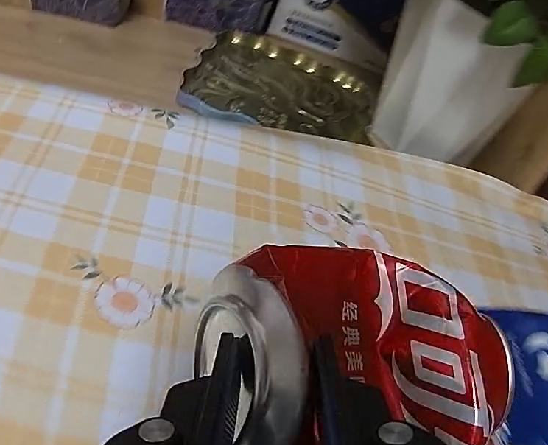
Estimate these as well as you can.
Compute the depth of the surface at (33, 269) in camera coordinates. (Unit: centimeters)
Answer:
21.6 cm.
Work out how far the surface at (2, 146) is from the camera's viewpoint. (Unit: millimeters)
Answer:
262 mm.
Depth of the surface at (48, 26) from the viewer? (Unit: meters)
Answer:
0.445 m.
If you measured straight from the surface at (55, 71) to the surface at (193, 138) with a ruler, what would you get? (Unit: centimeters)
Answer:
18.4 cm.
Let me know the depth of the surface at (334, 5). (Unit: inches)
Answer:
22.6 in.
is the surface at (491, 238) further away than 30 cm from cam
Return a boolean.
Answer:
True
